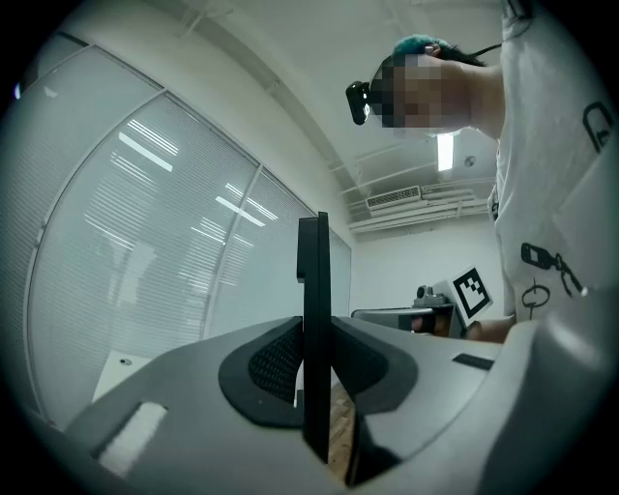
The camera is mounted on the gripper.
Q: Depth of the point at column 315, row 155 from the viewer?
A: Roughly 209 centimeters.
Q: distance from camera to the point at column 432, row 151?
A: Depth: 155 centimeters.
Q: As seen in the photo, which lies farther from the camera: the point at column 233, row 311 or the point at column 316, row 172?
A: The point at column 316, row 172 is the more distant one.
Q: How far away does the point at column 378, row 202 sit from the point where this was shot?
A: Looks like 216 centimeters.
